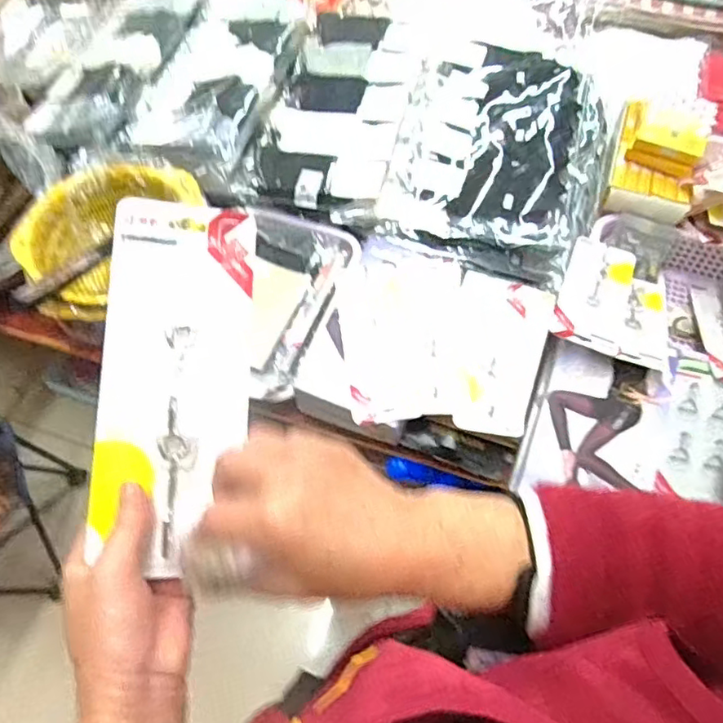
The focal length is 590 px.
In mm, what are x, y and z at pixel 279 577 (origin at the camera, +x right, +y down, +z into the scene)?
(-43, 113, 307)

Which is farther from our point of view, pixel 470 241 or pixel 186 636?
pixel 470 241

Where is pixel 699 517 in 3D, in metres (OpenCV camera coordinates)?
(0.170, 0.079, 0.295)

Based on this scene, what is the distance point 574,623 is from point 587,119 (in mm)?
909

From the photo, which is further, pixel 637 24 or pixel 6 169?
pixel 637 24

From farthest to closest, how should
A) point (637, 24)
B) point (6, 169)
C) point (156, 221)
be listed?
point (637, 24)
point (6, 169)
point (156, 221)

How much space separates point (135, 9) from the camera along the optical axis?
1133mm

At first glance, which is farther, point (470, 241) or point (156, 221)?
point (470, 241)

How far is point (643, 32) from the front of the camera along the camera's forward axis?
1277 mm

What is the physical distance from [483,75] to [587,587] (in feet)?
3.118

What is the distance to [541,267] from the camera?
86.4cm

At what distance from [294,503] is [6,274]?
0.832 meters

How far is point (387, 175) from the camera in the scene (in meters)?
0.948

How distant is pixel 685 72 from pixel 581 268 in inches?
24.23

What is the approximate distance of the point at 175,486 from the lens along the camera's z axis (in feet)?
1.201

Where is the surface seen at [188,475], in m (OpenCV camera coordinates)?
(-0.109, 0.072, 0.369)

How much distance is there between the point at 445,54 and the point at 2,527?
117.1 cm

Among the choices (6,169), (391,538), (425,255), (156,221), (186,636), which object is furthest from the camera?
(6,169)

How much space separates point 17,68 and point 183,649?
1.274 m

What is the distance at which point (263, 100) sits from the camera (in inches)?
40.09

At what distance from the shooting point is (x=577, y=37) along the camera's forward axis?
4.111 ft

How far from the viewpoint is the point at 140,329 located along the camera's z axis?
37.0cm

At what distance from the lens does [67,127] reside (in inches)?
38.35
